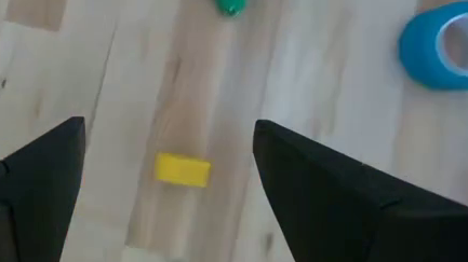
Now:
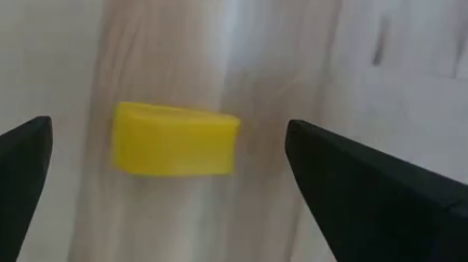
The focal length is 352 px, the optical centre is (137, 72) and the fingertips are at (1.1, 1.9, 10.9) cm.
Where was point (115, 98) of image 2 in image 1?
[157, 150]
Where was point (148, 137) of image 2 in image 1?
[171, 166]
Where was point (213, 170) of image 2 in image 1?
[198, 184]
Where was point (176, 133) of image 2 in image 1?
[183, 166]
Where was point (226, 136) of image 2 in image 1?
[204, 170]
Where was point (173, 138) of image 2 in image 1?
[181, 168]
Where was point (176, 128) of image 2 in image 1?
[183, 164]
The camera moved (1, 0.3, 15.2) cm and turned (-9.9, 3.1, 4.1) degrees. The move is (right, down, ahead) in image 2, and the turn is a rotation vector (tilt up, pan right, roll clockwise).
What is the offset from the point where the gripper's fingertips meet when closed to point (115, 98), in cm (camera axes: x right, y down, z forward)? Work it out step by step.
In image 1: (157, 150)
Lens distortion: small
With the camera's turn undone = (157, 150) rotated by (9.9, -3.1, -4.1) degrees = (141, 87)
Parallax in x = 141 - 115 = 26 px
Pixels from centre = 141 - 137 = 4 px
Depth = (focal length · move right - pixels from centre · move ahead) / parallax = (352 · 1 - 4 · 15.2) / 26 = (352 - 60.8) / 26 = 291.2 / 26 = 11.2 cm
Right of the camera = (x - centre x) · depth / focal length = (115 - 137) · 11.2 / 352 = -0.7 cm
Down from the camera = (y - centre y) · depth / focal length = (98 - 72) · 11.2 / 352 = 0.8 cm
Offset = (right, down, depth) - fingertips = (-0.7, 0.8, 11.2) - (1.1, 1.9, 10.9) = (-1.8, -1.1, 0.3) cm
Would closing now pinch that exact spot? maybe
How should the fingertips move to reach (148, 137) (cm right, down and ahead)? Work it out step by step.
In image 1: (171, 166)
Lens distortion: small
With the camera's turn undone = (171, 166) rotated by (9.9, -3.1, -4.1) degrees = (155, 101)
Parallax in y = 101 - 137 = -36 px
Pixels from centre = 101 - 72 = 29 px
Depth = (focal length · move down - pixels from centre · move ahead) / parallax = (352 · 0.3 - 29 · 15.2) / (-36) = (105.6 - 440.8) / (-36) = -335.2 / (-36) = 9.3 cm
Right of the camera = (x - centre x) · depth / focal length = (148 - 137) · 9.3 / 352 = 0.3 cm
Down from the camera = (y - centre y) · depth / focal length = (137 - 72) · 9.3 / 352 = 1.7 cm
Offset = (right, down, depth) - fingertips = (0.3, 1.7, 9.3) - (1.1, 1.9, 10.9) = (-0.8, -0.2, -1.6) cm
Would closing now pinch that exact spot? yes
